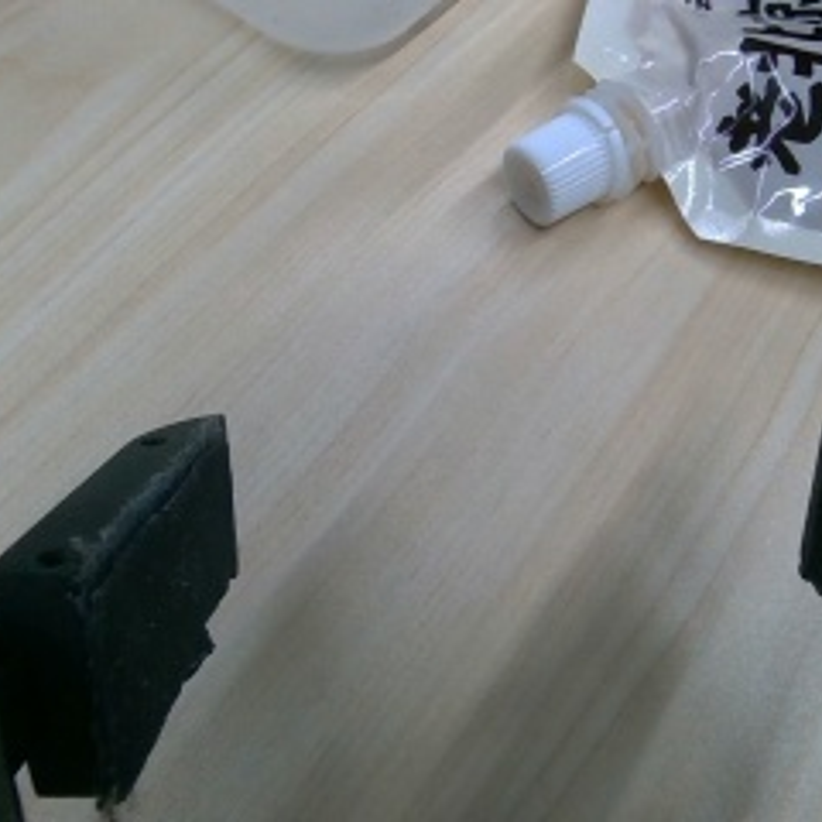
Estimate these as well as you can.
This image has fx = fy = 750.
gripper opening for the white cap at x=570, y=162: 0.9 in
